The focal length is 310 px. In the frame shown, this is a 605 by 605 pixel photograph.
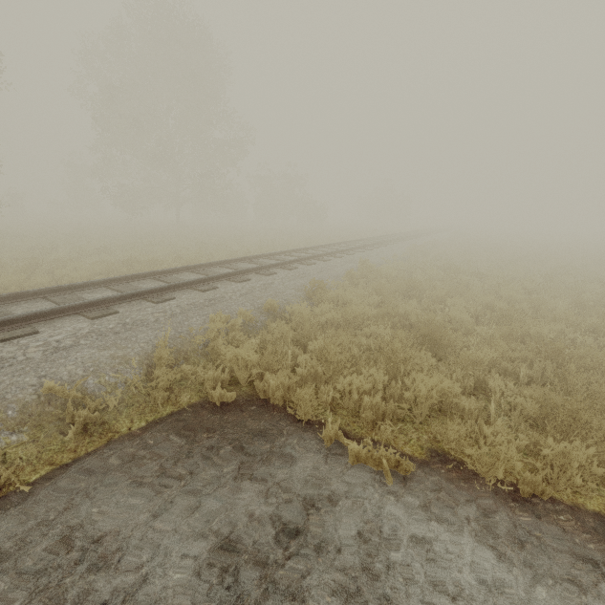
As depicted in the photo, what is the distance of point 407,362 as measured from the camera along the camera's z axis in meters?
4.84

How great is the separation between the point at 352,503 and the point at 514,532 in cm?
151

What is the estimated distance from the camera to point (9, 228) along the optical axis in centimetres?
2155

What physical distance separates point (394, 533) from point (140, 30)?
3084 cm

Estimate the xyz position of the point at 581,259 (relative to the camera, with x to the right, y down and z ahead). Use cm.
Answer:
(1579, -243, 1735)

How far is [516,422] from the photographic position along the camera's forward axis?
4.25 metres

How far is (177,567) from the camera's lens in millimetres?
2502

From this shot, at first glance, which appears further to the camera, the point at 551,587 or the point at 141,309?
the point at 141,309

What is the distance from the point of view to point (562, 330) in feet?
23.5

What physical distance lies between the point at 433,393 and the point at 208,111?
27.6m

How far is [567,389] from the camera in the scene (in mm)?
4540

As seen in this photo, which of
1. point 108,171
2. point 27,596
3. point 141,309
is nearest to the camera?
point 27,596

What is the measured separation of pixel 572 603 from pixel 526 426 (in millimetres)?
2000

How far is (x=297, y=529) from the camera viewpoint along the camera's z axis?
282 centimetres

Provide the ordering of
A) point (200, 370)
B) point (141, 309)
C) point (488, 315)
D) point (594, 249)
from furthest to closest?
point (594, 249)
point (488, 315)
point (141, 309)
point (200, 370)

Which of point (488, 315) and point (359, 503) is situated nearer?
point (359, 503)

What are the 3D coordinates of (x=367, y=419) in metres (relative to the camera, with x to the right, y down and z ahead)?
(0.84, 1.50, 3.94)

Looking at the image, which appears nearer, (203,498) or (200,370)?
(203,498)

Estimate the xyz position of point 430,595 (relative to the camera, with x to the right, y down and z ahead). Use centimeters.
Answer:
(101, 232, 241)

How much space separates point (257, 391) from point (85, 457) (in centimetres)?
214

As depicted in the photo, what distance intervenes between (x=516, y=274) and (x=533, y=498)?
1172cm

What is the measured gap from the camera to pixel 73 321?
532cm

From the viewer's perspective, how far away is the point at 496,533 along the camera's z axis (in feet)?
9.40
